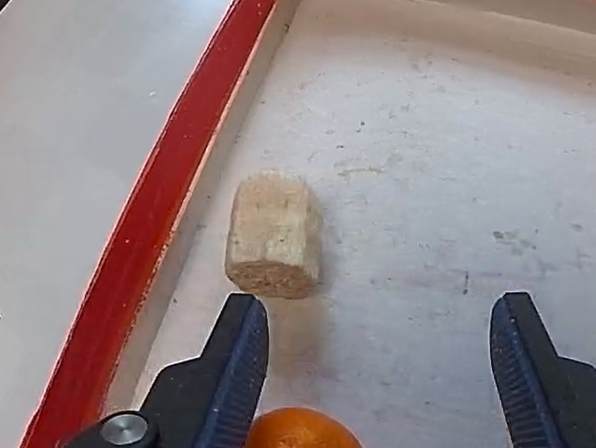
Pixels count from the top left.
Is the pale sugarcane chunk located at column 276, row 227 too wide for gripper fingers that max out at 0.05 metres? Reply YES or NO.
NO.
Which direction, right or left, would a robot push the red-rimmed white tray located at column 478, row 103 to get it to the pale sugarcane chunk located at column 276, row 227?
Left.
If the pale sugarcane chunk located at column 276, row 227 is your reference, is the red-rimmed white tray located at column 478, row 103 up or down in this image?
Up.
